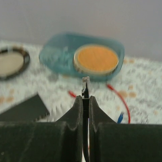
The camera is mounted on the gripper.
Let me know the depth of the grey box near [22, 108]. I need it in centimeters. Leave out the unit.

48.7

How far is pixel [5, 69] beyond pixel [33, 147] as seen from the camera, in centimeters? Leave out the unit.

61.5

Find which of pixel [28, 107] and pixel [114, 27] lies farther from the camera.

pixel [114, 27]

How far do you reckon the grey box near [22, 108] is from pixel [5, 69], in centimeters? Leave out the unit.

26.8

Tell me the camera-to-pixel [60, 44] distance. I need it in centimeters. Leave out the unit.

70.4

